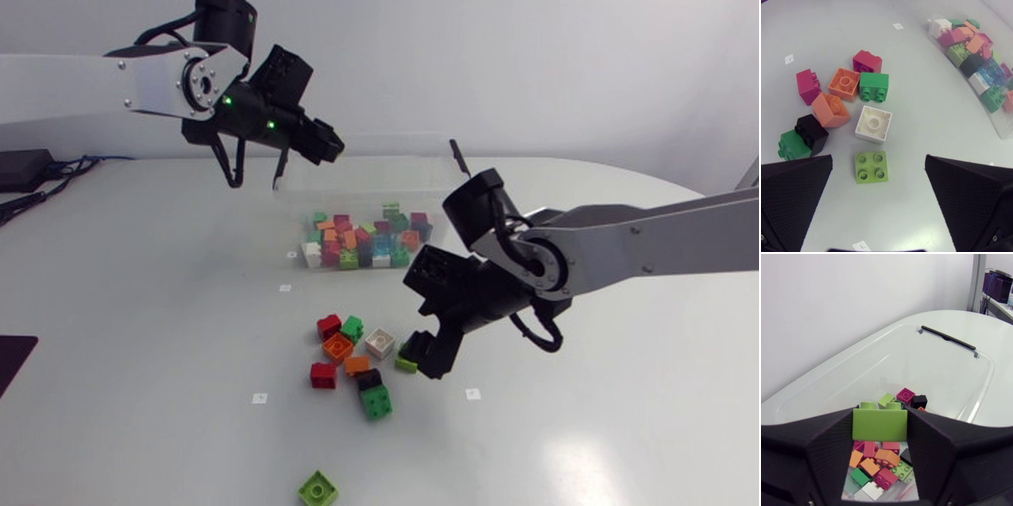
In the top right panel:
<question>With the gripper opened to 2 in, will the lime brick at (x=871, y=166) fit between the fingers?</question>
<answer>Yes</answer>
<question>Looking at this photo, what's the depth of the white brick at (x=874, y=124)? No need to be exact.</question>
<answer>Approx. 7 in</answer>
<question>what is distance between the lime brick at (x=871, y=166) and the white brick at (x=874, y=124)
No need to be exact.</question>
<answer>Approx. 2 in</answer>
